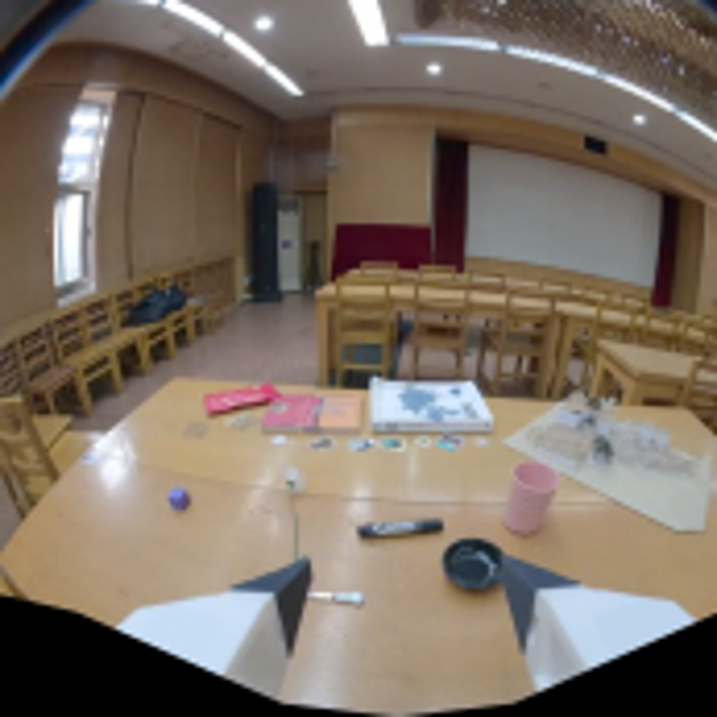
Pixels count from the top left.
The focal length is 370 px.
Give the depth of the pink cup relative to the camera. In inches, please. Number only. 18.1
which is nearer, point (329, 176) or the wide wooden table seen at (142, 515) wide wooden table seen at (142, 515)
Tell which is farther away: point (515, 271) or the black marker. point (515, 271)
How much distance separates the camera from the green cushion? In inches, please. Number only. No green cushion in this image
